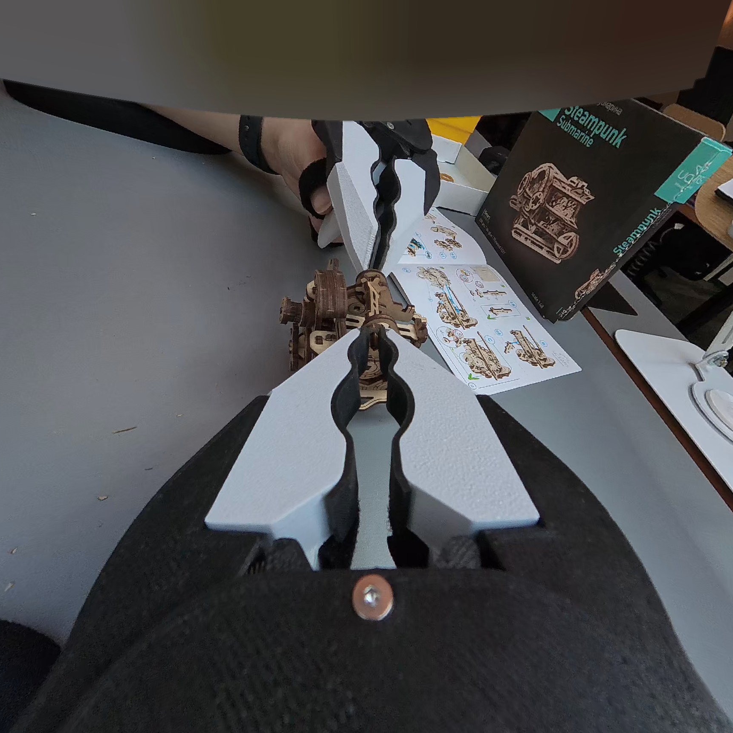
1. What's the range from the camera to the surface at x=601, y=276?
Around 11.7 inches
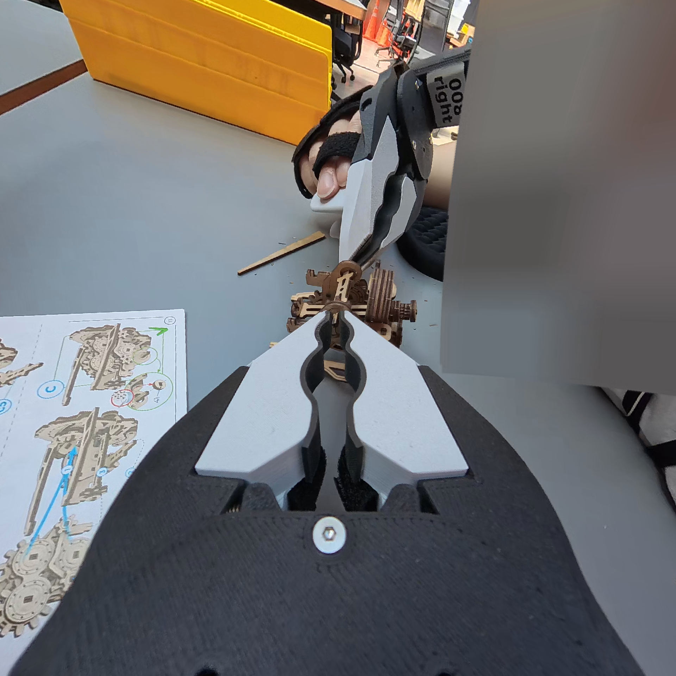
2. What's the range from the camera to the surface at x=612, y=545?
Around 7.0 inches
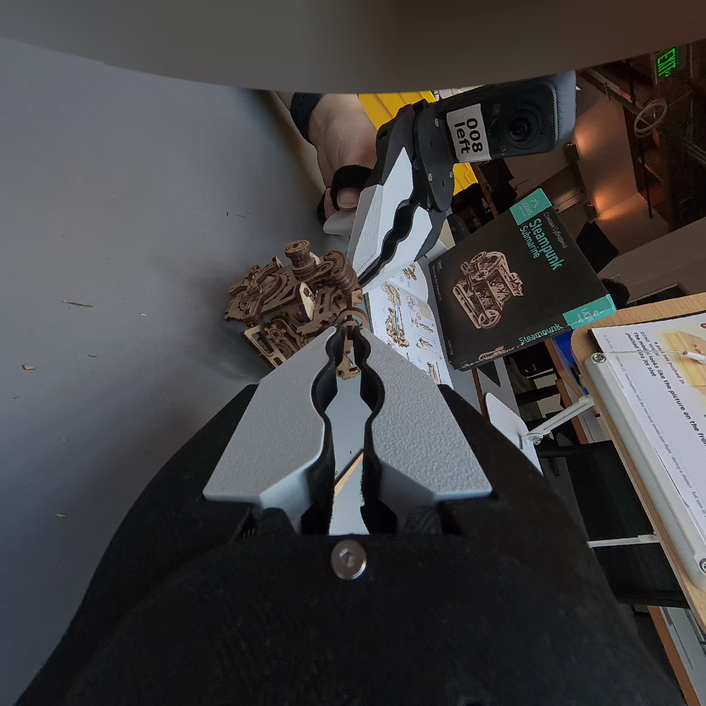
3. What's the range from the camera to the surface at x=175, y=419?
Around 5.1 inches
